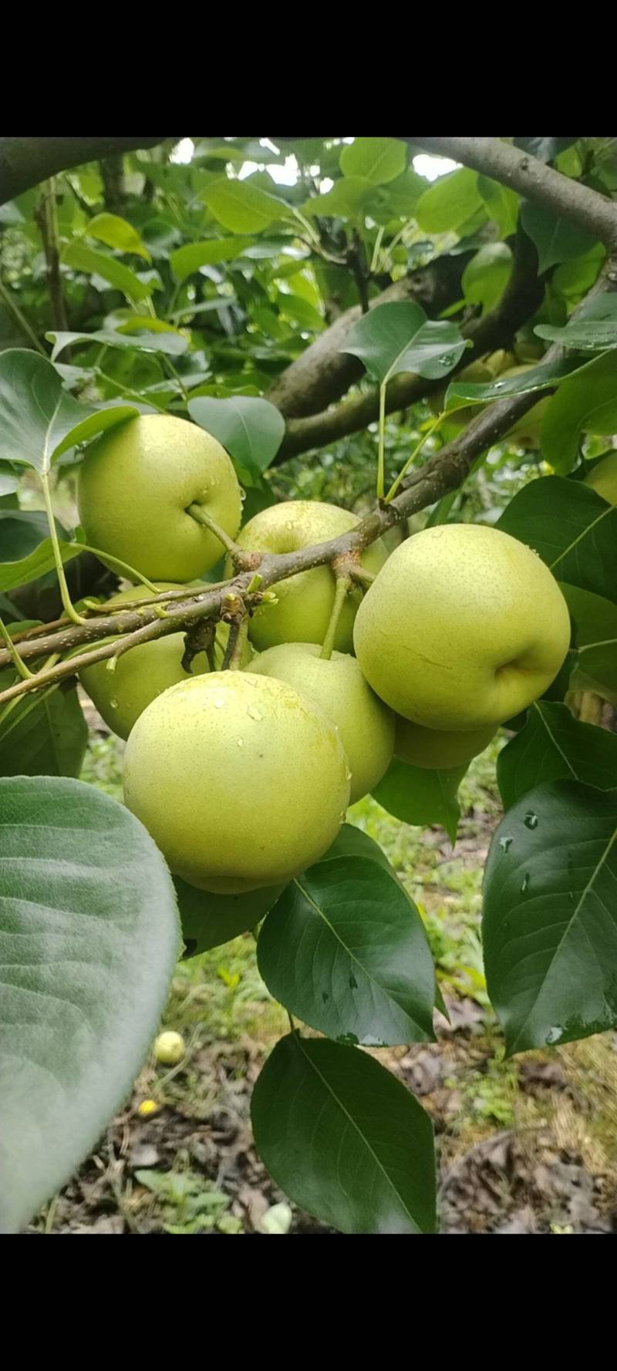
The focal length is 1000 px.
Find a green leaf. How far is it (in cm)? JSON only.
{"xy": [345, 1138], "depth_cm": 44.1}
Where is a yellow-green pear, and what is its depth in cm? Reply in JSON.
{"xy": [236, 780], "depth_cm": 30.8}
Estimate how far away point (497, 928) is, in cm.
39.0
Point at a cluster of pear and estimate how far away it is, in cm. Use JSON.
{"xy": [292, 692], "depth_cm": 34.2}
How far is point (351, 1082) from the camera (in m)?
0.458
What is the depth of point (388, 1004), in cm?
37.2
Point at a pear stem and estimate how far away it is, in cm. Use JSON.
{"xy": [335, 616], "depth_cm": 40.2}
